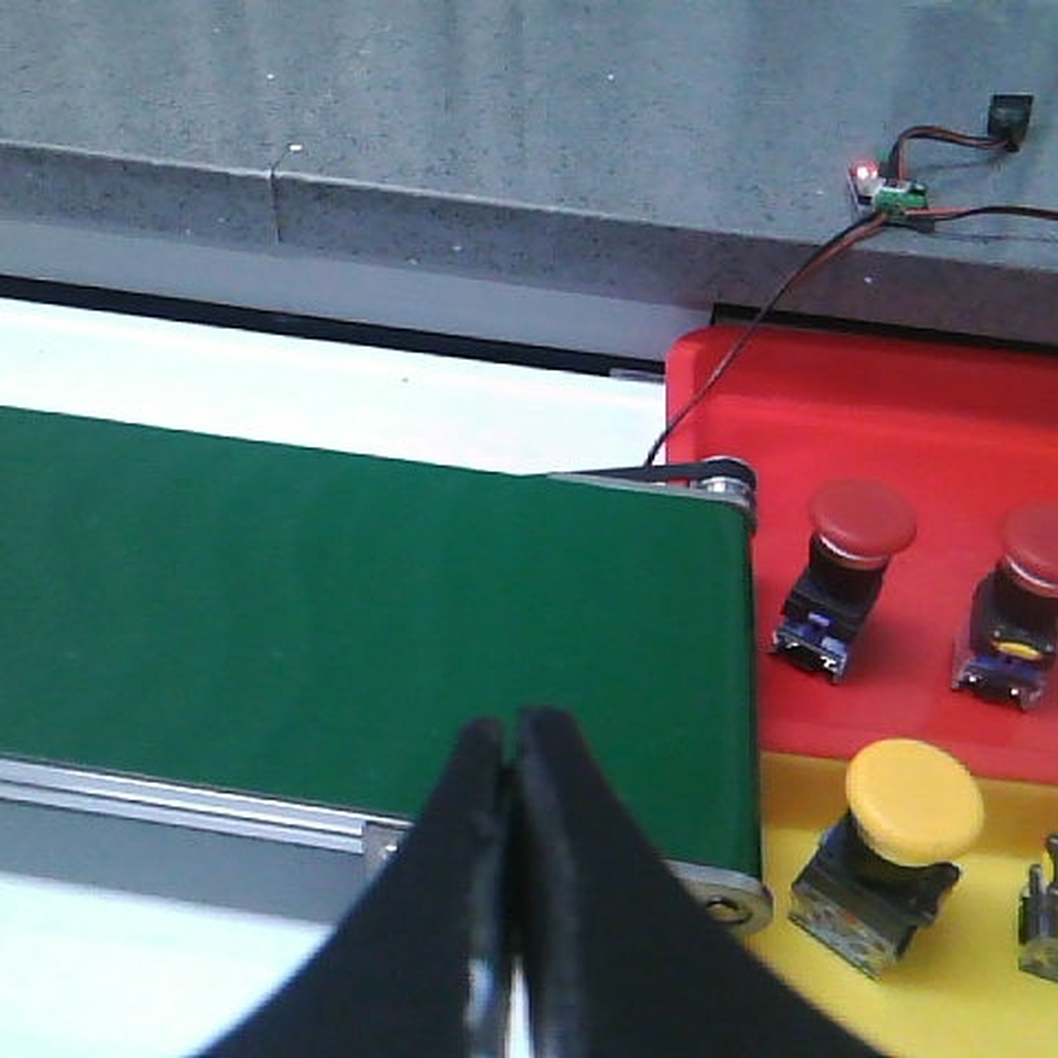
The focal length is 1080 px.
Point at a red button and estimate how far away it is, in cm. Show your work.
Pixel: (860, 519)
Edges: (812, 519), (915, 519)
Size in the image = 915 - 812 = 103 px
Real size ≈ 3.6 cm
Distance = focal length * real size / size in the image = 1080 * 3.6 / 103 = 37.7 cm
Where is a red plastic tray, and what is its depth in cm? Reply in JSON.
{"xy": [979, 430], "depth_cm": 54.3}
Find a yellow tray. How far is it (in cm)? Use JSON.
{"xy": [959, 997], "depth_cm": 33.9}
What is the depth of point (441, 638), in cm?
35.1
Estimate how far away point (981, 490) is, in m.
0.515
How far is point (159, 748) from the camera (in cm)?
31.6
